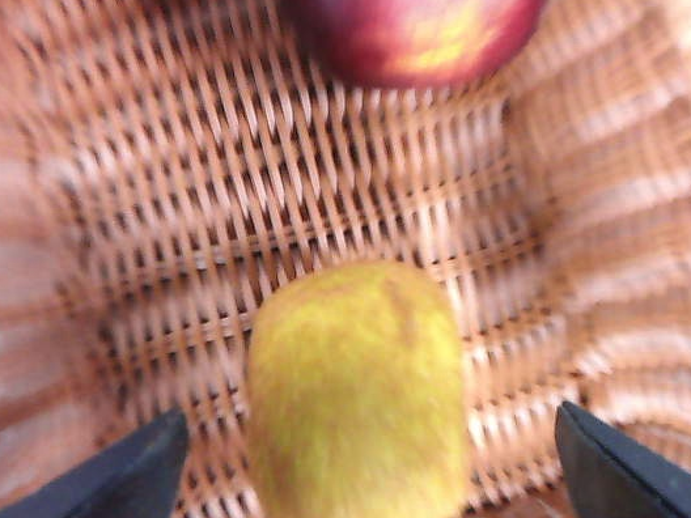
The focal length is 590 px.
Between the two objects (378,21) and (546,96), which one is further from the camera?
(546,96)

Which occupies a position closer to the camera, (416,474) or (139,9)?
(416,474)

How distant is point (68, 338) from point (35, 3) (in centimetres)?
9.6

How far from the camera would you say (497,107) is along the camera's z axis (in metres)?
0.183

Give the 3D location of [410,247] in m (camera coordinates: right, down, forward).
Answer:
(0.020, -0.003, 0.179)

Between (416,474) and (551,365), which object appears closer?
(416,474)

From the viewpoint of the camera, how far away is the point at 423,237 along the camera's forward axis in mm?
179

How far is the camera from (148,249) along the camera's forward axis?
0.573 ft

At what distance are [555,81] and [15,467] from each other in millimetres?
166

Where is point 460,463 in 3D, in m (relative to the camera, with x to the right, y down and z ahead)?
(0.026, 0.046, 0.132)

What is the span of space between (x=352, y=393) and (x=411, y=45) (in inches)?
3.17

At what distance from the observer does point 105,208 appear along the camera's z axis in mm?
175

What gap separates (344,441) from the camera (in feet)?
0.410

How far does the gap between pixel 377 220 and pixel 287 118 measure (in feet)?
0.132

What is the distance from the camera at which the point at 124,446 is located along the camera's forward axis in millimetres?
104

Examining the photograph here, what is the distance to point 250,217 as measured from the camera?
0.580 feet

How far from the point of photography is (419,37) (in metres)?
0.138

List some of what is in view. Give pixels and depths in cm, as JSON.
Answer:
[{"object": "red-yellow apple", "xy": [410, 18], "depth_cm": 13.5}, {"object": "brownish-yellow oval fruit", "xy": [357, 411], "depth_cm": 12.5}]
